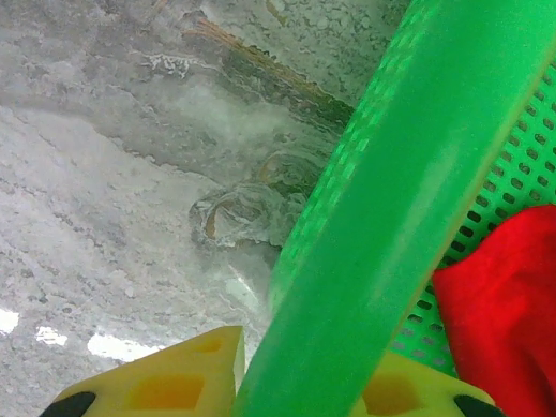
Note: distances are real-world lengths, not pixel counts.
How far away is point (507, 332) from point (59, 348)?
16.6 centimetres

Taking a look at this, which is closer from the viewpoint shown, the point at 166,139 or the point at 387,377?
the point at 387,377

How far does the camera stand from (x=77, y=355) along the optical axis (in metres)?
0.14

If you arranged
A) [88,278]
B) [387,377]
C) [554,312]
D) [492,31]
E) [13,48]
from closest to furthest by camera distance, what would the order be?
[492,31], [387,377], [13,48], [88,278], [554,312]

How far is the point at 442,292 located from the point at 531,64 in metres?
0.13

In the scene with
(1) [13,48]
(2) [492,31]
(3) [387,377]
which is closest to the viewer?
(2) [492,31]

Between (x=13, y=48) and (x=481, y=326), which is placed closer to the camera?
(x=13, y=48)

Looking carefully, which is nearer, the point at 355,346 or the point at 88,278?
the point at 355,346

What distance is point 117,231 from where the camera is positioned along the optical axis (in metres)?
0.14

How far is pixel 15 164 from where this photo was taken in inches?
4.92

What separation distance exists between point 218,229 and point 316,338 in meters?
0.10

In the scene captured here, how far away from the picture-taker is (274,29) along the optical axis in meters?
0.14

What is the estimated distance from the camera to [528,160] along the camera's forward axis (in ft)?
0.56

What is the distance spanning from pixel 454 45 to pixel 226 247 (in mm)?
115

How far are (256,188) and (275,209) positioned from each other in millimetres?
11

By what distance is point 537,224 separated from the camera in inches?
6.50

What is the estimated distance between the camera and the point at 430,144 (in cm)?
4.8

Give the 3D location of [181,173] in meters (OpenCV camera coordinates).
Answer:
(-0.032, -0.012, 0.140)

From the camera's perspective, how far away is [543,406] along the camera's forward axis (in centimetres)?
16.3

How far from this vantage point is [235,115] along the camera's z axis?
14.0 cm

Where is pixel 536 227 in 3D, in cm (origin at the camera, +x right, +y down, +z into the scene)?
(10.0, 0.7, 16.5)

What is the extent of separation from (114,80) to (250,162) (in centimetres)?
5.1

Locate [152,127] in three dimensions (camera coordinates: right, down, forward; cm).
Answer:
(-4.0, -2.6, 13.4)
